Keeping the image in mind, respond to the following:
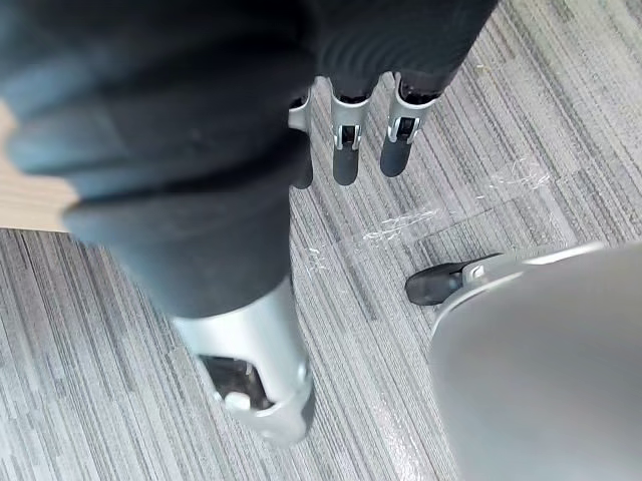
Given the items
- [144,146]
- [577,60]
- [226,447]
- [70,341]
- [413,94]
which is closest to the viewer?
[144,146]

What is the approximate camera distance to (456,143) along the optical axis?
0.547 metres

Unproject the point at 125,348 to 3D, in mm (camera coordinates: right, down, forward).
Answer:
(-450, 232, 737)

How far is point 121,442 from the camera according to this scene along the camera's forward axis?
2.428 ft

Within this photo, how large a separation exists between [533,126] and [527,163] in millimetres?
64

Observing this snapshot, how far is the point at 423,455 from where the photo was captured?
0.557 meters

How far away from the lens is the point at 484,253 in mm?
533

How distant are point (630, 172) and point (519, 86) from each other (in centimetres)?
22.6

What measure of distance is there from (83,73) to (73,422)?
1.066 metres

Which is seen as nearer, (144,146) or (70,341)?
(144,146)

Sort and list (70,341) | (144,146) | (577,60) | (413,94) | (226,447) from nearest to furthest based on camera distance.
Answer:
(144,146) < (413,94) < (577,60) < (226,447) < (70,341)

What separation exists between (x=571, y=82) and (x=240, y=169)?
0.696 metres

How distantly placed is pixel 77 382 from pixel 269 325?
987 mm

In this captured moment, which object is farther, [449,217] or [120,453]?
[120,453]

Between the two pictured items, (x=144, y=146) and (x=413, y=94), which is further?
(x=413, y=94)

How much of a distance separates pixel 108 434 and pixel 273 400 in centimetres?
94.7

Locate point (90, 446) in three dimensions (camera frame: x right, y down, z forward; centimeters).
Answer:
(-56.3, 49.5, 76.8)

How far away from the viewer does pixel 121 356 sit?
740 millimetres

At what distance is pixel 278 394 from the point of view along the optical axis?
63 mm

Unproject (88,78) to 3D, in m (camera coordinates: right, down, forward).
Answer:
(-0.023, -0.018, 0.031)

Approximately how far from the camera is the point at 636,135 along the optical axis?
477 mm

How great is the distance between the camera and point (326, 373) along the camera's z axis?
0.606 m

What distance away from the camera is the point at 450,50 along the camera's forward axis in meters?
0.075
